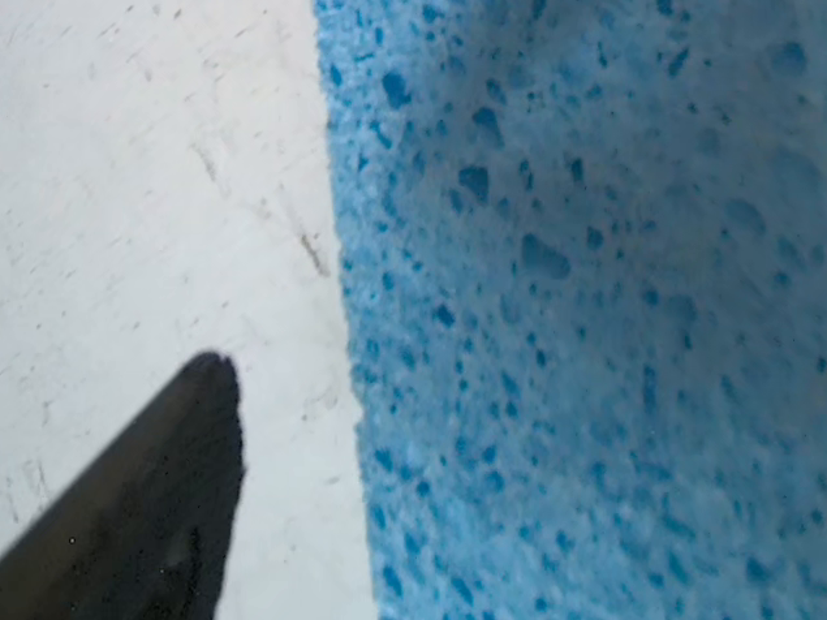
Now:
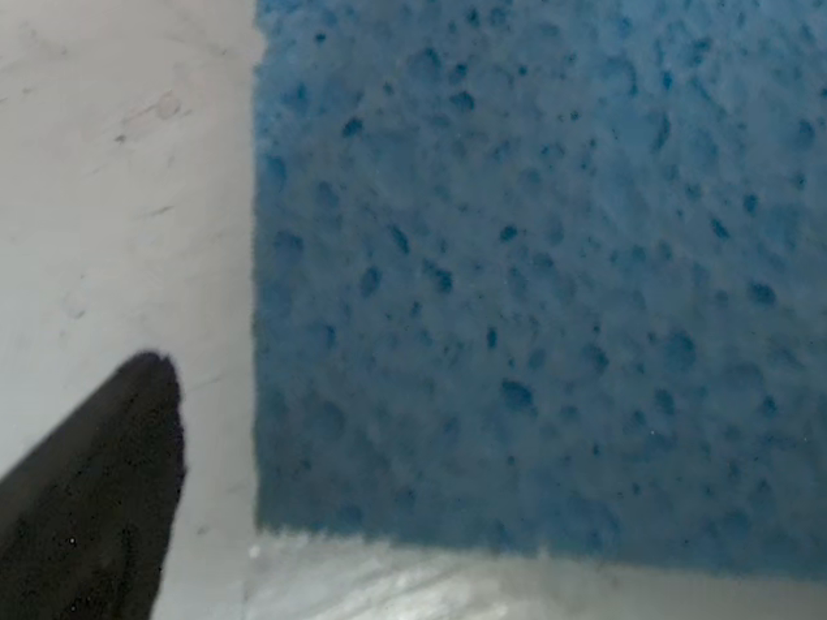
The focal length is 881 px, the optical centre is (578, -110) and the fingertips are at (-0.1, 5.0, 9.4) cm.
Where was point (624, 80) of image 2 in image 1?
[612, 485]
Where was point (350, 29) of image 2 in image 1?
[412, 405]
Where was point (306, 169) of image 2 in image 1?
[396, 519]
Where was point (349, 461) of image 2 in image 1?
out of view
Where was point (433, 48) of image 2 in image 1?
[469, 430]
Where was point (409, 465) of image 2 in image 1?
out of view
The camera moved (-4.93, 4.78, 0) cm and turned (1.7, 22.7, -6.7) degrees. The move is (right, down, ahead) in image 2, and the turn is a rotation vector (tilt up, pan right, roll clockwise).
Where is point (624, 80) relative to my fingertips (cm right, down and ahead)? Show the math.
In image 1: (612, 485)
Lens distortion: small
Without the rotation = (612, 485) rotated by (-1.7, -22.7, 6.7) degrees = (164, 555)
Parallax in y = 555 − 80 = 475 px
Pixels from centre = 555 − (-110) = 665 px
Depth = (focal length × move down − pixels from centre × move ahead) / parallax = (881 × 4.78 − 665 × 0) / 475 = (4211.18 − 0) / 475 = 4211.18 / 475 = 8.9 cm
Right of the camera = (x − centre x) × depth / focal length = (624 − 578) × 8.9 / 881 = 0.5 cm
Down from the camera = (y − centre y) × depth / focal length = (80 − (-110)) × 8.9 / 881 = 1.9 cm
Offset = (right, down, depth) − fingertips = (0.5, 1.9, 8.9) − (-0.1, 5.0, 9.4) = (0.6, -3.1, -0.5) cm
Between the fingers? no
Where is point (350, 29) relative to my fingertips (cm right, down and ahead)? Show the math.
In image 1: (412, 405)
Lens distortion: small
Without the rotation = (412, 405) rotated by (-1.7, -22.7, 6.7) degrees = (-91, 496)
Parallax in y = 496 − 29 = 467 px
Pixels from centre = 496 − (-110) = 606 px
Depth = (focal length × move down − pixels from centre × move ahead) / parallax = (881 × 4.78 − 606 × 0) / 467 = (4211.18 − 0) / 467 = 4211.18 / 467 = 9.0 cm
Right of the camera = (x − centre x) × depth / focal length = (350 − 578) × 9.0 / 881 = -2.3 cm
Down from the camera = (y − centre y) × depth / focal length = (29 − (-110)) × 9.0 / 881 = 1.4 cm
Offset = (right, down, depth) − fingertips = (-2.3, 1.4, 9.0) − (-0.1, 5.0, 9.4) = (-2.2, -3.6, -0.4) cm
Between the fingers? no
